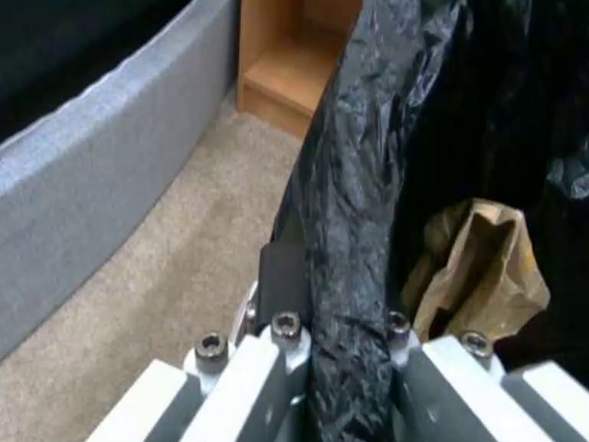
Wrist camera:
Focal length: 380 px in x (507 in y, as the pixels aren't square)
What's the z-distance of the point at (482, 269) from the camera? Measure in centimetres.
21.7 centimetres
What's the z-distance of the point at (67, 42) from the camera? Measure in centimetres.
44.1 centimetres
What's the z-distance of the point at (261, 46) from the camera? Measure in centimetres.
80.9 centimetres
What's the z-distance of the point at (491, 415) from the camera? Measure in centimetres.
6.9 centimetres
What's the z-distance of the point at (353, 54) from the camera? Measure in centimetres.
12.0 centimetres
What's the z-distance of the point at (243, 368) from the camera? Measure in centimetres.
8.2 centimetres
